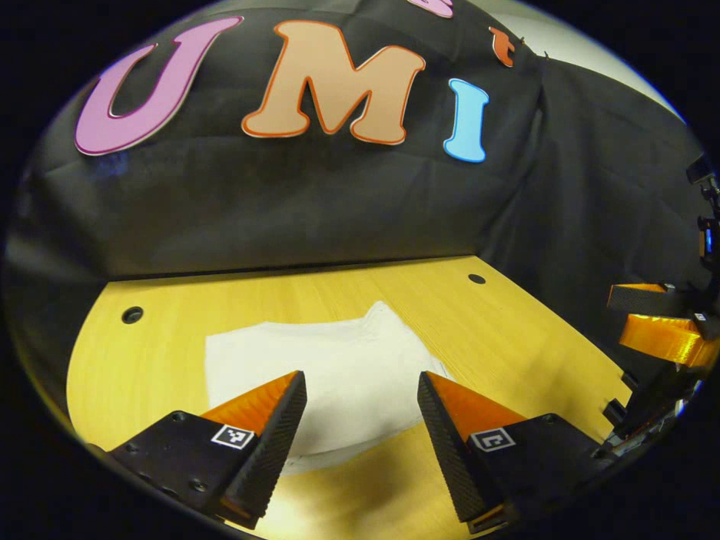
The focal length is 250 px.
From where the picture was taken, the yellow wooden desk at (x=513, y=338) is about 39.7 centimeters away.
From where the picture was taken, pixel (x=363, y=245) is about 53.6 centimeters away.
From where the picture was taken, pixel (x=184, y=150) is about 26.9 centimeters away.
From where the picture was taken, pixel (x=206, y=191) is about 33.1 centimeters away.
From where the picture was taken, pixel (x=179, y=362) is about 26.1 centimeters away.
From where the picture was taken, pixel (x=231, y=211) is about 37.4 centimeters away.
